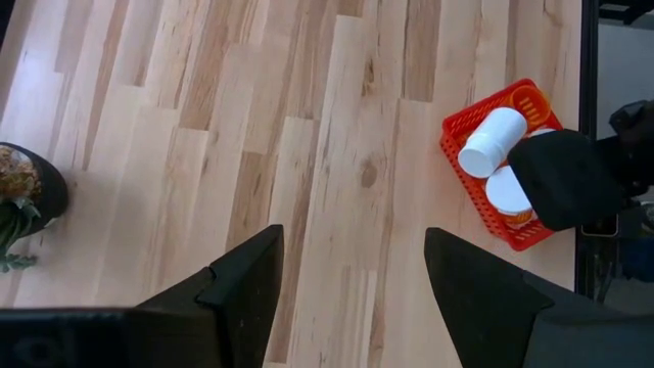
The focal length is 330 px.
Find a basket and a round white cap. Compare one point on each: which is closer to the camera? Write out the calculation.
Basket: at (521, 97), depth ~ 34.9 cm
Round white cap: at (507, 197), depth ~ 30.1 cm
Depths: 30.1 < 34.9
Answer: round white cap
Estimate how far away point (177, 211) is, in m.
0.38
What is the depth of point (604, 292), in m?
0.36
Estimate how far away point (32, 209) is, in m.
0.31
